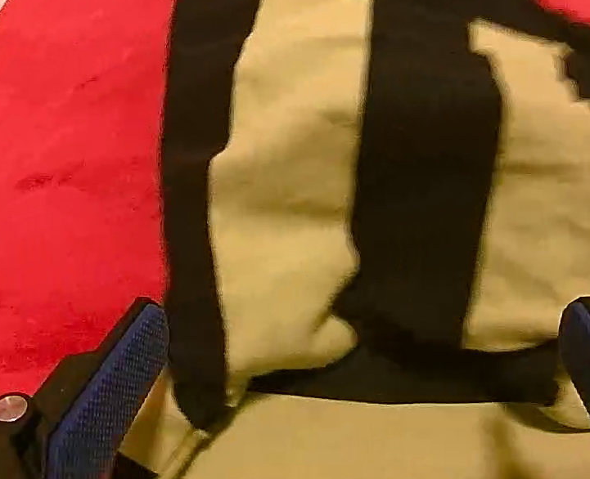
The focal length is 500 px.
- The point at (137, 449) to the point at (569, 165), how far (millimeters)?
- About 149 mm
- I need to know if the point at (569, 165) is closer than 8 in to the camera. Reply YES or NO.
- YES
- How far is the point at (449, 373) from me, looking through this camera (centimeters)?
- About 14.8 cm
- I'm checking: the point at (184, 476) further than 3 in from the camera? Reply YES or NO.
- YES
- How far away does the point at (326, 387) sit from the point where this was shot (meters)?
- About 0.145 m
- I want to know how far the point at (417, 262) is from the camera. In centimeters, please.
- About 14.2 cm
